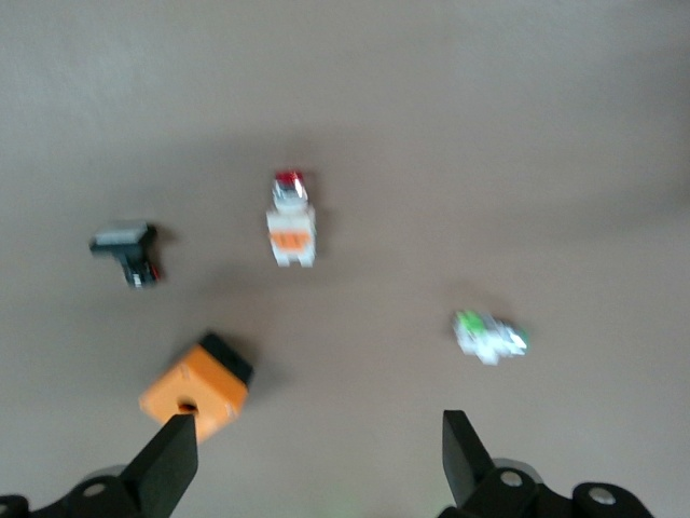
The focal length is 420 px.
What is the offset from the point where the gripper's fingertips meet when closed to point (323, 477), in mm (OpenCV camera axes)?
(-21, 214, 372)

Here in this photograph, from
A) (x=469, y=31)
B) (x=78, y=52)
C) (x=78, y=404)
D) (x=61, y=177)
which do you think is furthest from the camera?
(x=78, y=404)

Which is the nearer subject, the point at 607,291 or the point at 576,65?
the point at 576,65

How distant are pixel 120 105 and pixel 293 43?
0.16 m

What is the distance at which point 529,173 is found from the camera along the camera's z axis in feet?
1.17

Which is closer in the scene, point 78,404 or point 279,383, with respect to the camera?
point 279,383

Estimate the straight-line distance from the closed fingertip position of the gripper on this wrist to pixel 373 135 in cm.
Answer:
25.5

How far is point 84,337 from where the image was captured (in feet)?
1.52

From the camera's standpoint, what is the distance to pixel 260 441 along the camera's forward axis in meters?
0.52

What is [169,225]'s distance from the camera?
0.40m

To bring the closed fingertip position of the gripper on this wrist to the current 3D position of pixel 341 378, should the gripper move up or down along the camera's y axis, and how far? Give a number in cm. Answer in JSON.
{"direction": "down", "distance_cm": 6.5}

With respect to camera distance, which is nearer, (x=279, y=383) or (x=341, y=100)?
(x=341, y=100)

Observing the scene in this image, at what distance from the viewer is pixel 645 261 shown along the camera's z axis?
38.4 centimetres

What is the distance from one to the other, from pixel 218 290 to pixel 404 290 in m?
0.19

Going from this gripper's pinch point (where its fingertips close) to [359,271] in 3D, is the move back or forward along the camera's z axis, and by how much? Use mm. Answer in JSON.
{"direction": "forward", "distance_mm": 244}

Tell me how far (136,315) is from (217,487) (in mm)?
274

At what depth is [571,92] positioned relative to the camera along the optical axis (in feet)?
1.08

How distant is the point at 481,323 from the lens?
40.3 cm

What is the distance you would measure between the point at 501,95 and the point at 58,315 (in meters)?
0.49

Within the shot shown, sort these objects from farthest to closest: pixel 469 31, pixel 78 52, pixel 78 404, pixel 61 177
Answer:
pixel 78 404 → pixel 61 177 → pixel 78 52 → pixel 469 31

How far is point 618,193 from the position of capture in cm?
35.9

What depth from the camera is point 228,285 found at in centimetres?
42.4

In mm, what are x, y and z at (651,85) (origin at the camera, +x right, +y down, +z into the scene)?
(236, -138, 323)

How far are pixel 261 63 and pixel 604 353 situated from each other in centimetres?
43.1

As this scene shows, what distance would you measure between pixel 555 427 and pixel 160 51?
0.55m

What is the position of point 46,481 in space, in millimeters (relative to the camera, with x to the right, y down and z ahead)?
(-417, 301, 573)

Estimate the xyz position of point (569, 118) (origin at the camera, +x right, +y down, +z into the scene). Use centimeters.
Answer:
(18.0, -11.8, 33.6)
